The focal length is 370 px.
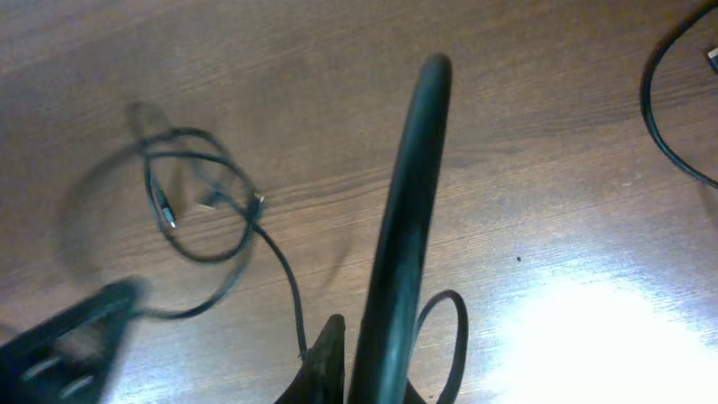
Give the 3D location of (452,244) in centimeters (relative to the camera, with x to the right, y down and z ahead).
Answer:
(10.6, 4.7, 39.8)

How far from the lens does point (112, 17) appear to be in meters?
0.45

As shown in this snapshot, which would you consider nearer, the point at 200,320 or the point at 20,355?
the point at 20,355

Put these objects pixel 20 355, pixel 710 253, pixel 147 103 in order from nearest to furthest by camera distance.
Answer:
pixel 20 355 < pixel 710 253 < pixel 147 103

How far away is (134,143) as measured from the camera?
0.45 meters

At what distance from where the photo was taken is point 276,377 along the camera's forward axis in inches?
16.80

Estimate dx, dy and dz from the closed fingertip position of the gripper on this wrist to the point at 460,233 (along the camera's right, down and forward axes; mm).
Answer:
(114, 1, 302)

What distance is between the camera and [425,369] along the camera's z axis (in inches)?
15.94

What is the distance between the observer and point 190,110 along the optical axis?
435 millimetres

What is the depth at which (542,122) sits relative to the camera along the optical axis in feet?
1.26

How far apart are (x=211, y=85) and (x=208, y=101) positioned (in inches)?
0.75

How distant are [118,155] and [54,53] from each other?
0.16m

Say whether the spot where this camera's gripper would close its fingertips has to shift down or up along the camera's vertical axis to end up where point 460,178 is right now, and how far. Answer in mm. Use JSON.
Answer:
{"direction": "up", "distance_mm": 59}

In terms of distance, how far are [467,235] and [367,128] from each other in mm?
161

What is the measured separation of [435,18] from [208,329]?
44.4 cm

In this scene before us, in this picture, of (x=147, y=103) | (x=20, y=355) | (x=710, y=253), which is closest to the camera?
(x=20, y=355)

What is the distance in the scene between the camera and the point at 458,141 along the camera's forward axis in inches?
15.58

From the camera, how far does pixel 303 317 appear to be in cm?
42.1

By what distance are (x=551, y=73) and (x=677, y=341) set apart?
30.7 cm

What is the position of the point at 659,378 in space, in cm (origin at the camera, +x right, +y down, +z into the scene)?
(31.5, 18.4, 37.5)

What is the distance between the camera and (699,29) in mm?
364

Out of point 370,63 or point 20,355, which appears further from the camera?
point 370,63

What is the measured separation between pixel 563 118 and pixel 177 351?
518mm

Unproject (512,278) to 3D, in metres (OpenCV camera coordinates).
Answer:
(0.169, 0.083, 0.391)

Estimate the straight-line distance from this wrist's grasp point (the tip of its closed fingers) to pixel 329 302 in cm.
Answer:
33.3

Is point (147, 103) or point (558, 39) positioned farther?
point (147, 103)

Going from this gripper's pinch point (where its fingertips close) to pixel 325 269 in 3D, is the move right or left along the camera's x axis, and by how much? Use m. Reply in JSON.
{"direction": "left", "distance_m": 0.034}
